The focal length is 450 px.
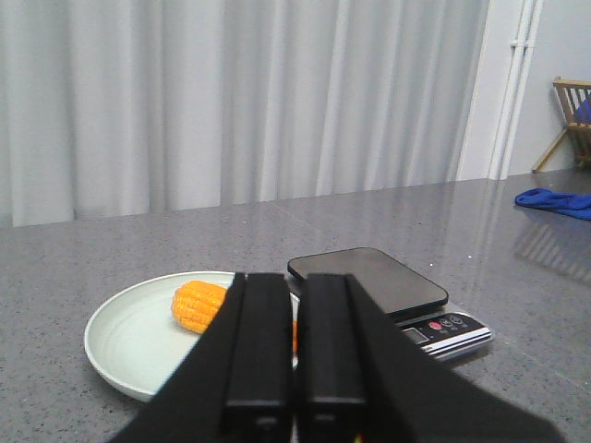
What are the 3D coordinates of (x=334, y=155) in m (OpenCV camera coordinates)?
(0.079, -0.094, 0.932)

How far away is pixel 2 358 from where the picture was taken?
0.39 m

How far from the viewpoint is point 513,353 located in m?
0.44

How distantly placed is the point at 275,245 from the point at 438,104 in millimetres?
612

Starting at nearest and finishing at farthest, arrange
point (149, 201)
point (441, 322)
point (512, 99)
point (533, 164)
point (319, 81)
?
point (441, 322)
point (149, 201)
point (319, 81)
point (512, 99)
point (533, 164)

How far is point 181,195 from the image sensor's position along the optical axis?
785 mm

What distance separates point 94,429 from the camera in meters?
0.32

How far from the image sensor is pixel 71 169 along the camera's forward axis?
69.6 centimetres

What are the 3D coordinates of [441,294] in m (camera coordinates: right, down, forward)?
(0.151, 0.098, 0.473)

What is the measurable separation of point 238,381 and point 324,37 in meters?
0.85

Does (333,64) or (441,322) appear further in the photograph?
(333,64)

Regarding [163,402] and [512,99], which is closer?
[163,402]

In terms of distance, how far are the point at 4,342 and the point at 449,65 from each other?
989 mm

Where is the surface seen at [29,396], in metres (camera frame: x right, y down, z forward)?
(-0.203, 0.148, 0.345)

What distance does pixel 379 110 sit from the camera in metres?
0.96

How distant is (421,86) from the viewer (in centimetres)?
101.7

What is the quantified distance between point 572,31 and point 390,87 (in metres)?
0.62

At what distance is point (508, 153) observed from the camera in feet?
3.91

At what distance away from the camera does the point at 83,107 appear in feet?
2.22

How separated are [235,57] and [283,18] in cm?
11.2

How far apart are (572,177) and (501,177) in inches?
9.43

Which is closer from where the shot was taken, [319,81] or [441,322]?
[441,322]

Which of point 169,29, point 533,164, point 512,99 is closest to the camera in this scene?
point 169,29
